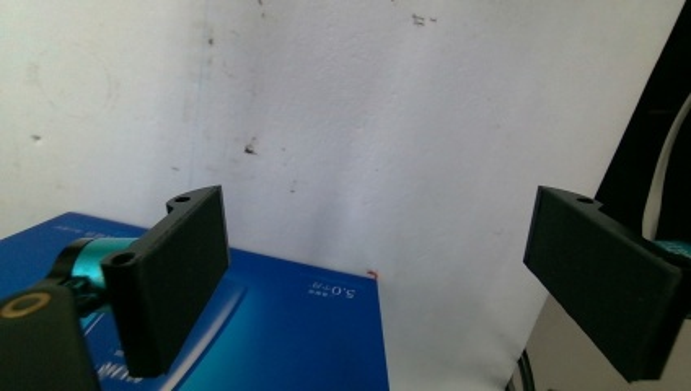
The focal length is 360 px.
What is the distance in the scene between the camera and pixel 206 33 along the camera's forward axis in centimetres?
23.0

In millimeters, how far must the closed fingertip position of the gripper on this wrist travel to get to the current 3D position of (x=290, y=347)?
119

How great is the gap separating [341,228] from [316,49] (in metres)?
0.128

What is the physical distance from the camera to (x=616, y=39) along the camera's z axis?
230mm

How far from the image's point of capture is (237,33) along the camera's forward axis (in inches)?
9.06

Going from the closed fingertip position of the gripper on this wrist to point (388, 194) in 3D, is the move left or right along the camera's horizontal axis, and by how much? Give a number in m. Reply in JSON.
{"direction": "right", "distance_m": 0.022}

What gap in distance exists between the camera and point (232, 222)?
0.270 metres

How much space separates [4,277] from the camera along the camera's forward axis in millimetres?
199

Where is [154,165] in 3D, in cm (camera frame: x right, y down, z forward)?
(-14.0, -2.2, 25.7)

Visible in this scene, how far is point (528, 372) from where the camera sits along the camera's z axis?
30.6cm

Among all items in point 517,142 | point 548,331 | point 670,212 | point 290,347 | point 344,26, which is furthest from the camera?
point 670,212

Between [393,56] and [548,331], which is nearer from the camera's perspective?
[393,56]

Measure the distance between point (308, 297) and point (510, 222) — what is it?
161 mm

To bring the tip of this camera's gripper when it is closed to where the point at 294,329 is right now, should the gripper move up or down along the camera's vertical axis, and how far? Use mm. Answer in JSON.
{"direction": "down", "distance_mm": 72}

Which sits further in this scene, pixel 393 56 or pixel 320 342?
pixel 393 56

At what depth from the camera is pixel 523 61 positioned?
0.769ft

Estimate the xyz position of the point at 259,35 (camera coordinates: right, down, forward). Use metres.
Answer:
(-0.056, -0.105, 0.230)

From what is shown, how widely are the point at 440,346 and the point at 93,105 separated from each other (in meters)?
0.327

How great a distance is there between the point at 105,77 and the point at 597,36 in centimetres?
32.9

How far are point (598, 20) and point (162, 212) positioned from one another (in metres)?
0.331

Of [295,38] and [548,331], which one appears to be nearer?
[295,38]

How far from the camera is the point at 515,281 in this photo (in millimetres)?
284

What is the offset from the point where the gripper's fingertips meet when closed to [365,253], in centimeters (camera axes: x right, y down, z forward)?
(0.6, 3.8, 16.3)

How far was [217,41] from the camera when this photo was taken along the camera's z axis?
232mm

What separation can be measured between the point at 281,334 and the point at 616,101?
0.885 ft

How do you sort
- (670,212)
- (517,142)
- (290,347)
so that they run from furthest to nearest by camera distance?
1. (670,212)
2. (517,142)
3. (290,347)

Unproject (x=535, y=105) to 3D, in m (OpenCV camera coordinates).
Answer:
(0.131, -0.063, 0.243)
